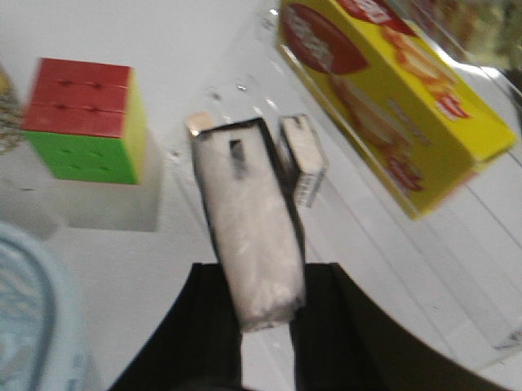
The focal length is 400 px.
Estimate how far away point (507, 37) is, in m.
0.250
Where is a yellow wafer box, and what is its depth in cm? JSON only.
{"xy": [421, 128], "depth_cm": 25.4}
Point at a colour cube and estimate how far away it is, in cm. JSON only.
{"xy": [84, 125], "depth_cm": 36.7}
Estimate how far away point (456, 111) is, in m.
0.241
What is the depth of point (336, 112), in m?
0.326
